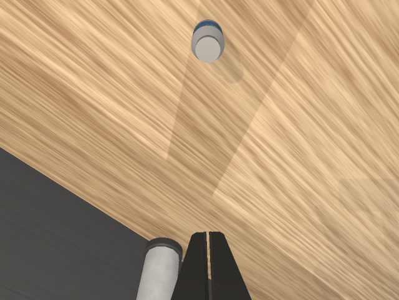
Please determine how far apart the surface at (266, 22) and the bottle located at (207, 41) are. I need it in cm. 13.0 centimeters.
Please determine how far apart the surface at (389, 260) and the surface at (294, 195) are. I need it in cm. 31.9 centimeters.
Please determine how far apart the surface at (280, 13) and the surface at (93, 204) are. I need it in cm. 49.8 centimeters.
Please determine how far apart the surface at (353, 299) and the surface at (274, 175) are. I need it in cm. 47.3 centimeters.
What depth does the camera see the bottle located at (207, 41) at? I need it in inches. 13.5 inches.
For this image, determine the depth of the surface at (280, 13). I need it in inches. 16.3 inches.
